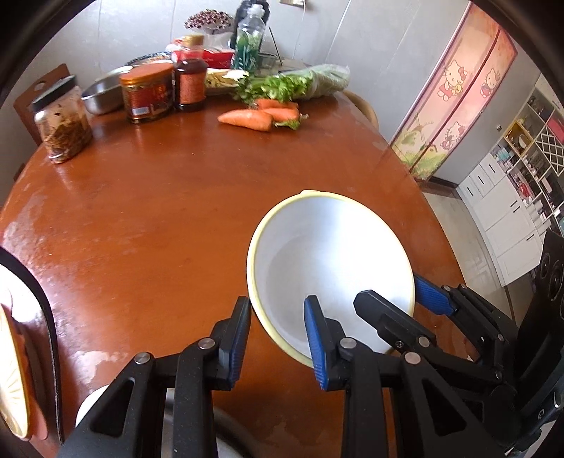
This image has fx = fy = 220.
> What's the as-the-crow-flies distance from the surface at 249,157 to the round red-brown wooden table at pixel 159,218? Measure in centimetres.
14.9cm.
> Which of the round red-brown wooden table at pixel 159,218 and the bag at pixel 326,80 is the camera farther from?
The bag.
> Which would the camera see as farther away: the surface at 446,189 or the surface at 409,357?
The surface at 446,189.
> How far does the surface at 219,218 lie from the point of view of this shot? Measure in centimetres.
22.3cm.
